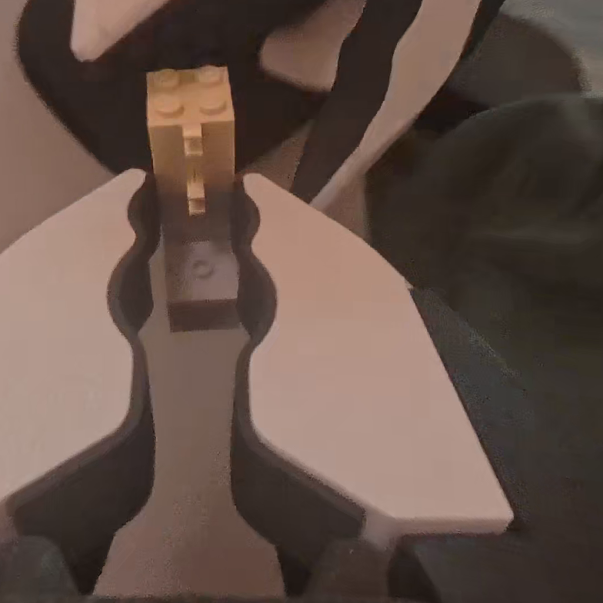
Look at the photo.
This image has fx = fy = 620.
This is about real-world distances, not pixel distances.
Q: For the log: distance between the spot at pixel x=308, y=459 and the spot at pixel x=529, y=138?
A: 33.2 cm.
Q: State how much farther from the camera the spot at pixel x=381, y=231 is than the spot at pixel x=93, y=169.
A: 7.3 cm.
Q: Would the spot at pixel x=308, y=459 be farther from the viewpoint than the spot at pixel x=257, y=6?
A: No.
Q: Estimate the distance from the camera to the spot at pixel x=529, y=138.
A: 36.1 cm.
